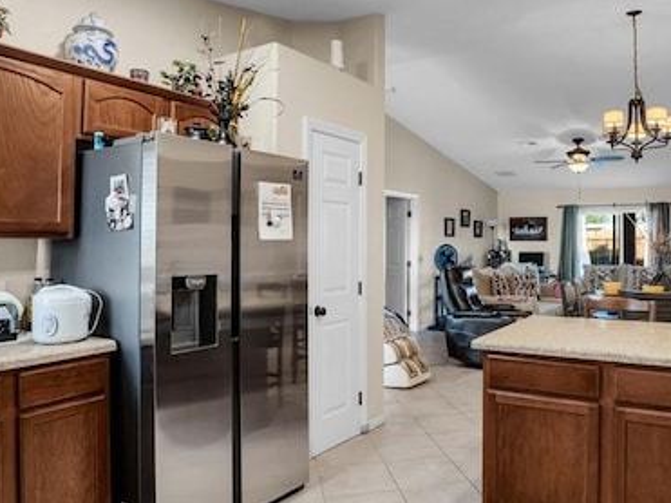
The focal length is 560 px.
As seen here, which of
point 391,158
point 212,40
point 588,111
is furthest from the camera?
point 391,158

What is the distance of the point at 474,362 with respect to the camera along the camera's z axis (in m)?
5.82

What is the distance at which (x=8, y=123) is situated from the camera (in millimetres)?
2519

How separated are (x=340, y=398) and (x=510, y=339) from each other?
64.4 inches

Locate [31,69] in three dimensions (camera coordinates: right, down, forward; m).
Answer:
(-1.26, -0.77, 2.59)

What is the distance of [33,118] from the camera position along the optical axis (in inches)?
102

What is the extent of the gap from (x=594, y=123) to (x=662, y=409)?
226 inches

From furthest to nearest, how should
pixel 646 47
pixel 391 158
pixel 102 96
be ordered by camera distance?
pixel 391 158, pixel 646 47, pixel 102 96

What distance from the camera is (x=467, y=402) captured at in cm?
448

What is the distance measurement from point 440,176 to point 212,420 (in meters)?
7.13

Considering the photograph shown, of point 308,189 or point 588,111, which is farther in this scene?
point 588,111

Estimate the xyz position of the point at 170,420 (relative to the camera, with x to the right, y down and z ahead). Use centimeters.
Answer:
(-65, 69, 239)

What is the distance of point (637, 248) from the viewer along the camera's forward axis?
10255mm

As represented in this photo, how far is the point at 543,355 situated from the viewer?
2161 millimetres

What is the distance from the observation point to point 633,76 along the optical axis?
5.14 metres

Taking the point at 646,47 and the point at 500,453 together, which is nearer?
the point at 500,453

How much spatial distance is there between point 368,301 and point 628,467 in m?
2.16

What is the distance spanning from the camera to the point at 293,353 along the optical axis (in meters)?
2.91

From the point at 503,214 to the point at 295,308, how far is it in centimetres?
935

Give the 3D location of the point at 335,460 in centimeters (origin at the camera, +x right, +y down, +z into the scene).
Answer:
(2, 126, 341)

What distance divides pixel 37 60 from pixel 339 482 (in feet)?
8.15

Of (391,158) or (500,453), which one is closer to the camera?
(500,453)

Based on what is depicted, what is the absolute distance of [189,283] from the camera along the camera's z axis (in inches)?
96.6
